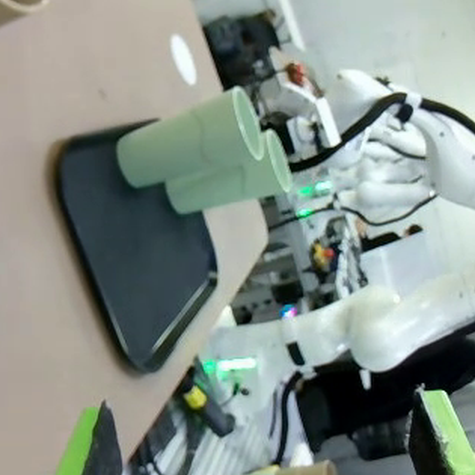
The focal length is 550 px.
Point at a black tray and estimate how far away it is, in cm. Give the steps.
Location: (145, 255)
Endpoints: (102, 132), (179, 338)
Size in the image = √((179 - 102)² + (338 - 132)²) = 220 px
Actual size ≈ 26.0 cm
Distance from the camera = focal length × actual size / size in the image = 550 × 26.0 / 220 = 65.0 cm
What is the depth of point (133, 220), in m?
0.640
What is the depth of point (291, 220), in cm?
242.3
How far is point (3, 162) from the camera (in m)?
0.444
